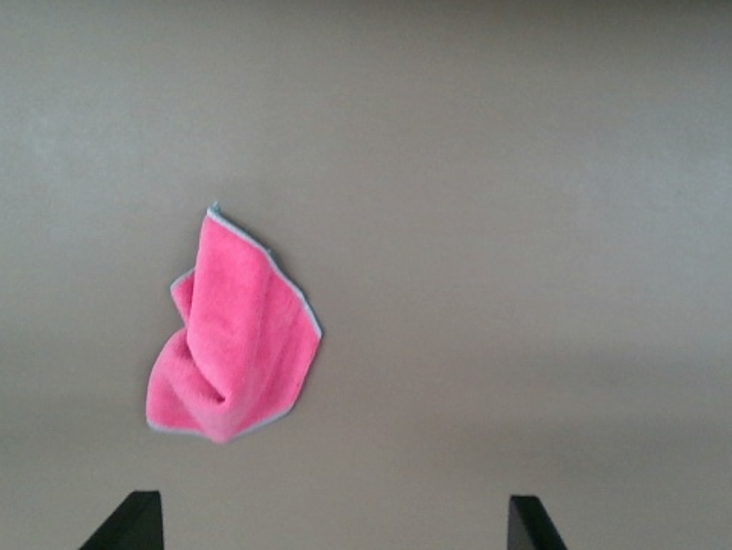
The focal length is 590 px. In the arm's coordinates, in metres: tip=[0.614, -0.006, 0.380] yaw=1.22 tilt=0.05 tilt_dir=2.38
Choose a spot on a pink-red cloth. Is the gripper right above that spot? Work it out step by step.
Pink-red cloth: pixel (233, 334)
Spot straight below the gripper: (356, 328)
Error right in the image ≈ -0.104 m
Error up in the image ≈ 0.001 m
Image right, in the arm's axes = (cos(yaw), sin(yaw)) = (cos(1.22), sin(1.22)) = (0.344, 0.939)
Image up, in the arm's axes = (-sin(yaw), cos(yaw)) = (-0.939, 0.344)
Move = error right * image right + error up * image up = -0.104 * (0.344, 0.939) + 0.001 * (-0.939, 0.344) = (-0.037, -0.097) m
New position = tip + move = (0.614, -0.006) + (-0.037, -0.097) = (0.577, -0.103) m
Distance to move = sqrt((-0.037)^2 + (-0.097)^2) = 0.104 m
Lined up (within 0.02 m)? 0.104 >= 0.02, so no
